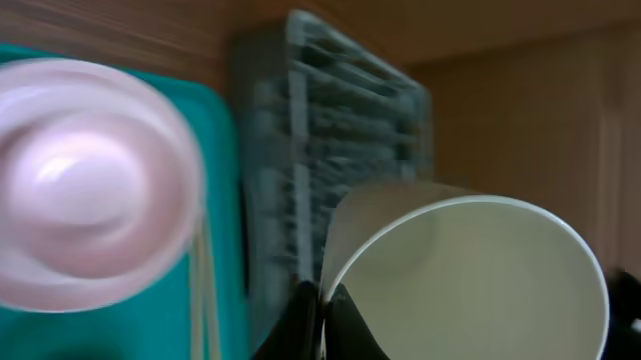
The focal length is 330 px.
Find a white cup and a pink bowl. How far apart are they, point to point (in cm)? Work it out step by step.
White cup: at (468, 273), depth ≈ 12.8 cm
Pink bowl: at (101, 169), depth ≈ 25.2 cm
Difference in the image plane ≈ 23.4 cm
Depth difference = 25.2 - 12.8 = 12.4 cm
Total distance = √(difference in the image plane² + depth difference²) = √(23.4² + 12.4²) = 26.5 cm
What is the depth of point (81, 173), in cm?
24.0
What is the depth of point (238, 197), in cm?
37.2
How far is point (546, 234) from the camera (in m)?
0.097
